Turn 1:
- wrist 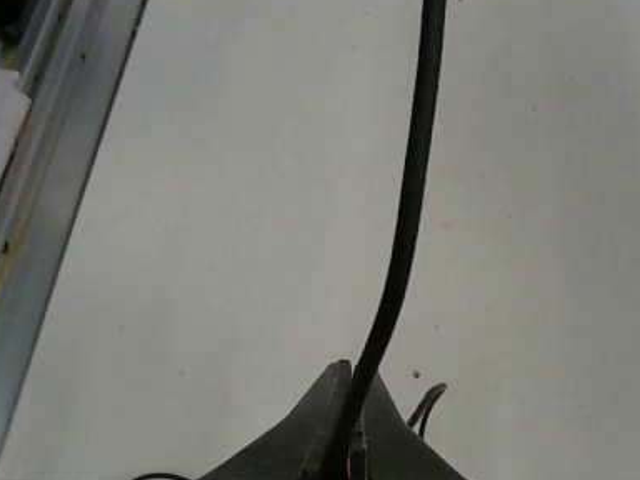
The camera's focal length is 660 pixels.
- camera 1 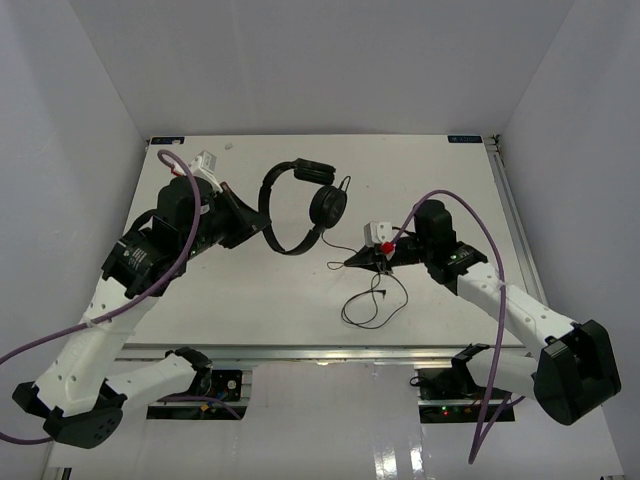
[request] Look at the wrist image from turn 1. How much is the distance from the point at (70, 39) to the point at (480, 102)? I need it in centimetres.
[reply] 26.3 centimetres
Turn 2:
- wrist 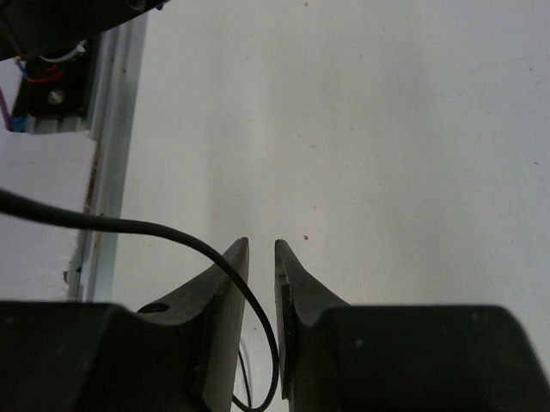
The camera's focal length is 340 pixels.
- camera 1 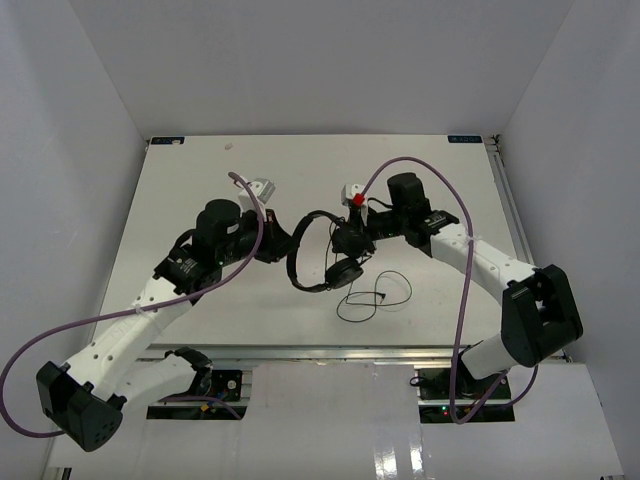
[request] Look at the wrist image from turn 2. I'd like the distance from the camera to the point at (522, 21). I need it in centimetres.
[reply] 37.1 centimetres
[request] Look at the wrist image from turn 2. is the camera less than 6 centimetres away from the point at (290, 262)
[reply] nope
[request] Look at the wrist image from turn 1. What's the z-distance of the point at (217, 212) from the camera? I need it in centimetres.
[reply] 37.4 centimetres
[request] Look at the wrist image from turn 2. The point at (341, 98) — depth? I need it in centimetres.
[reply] 36.4 centimetres
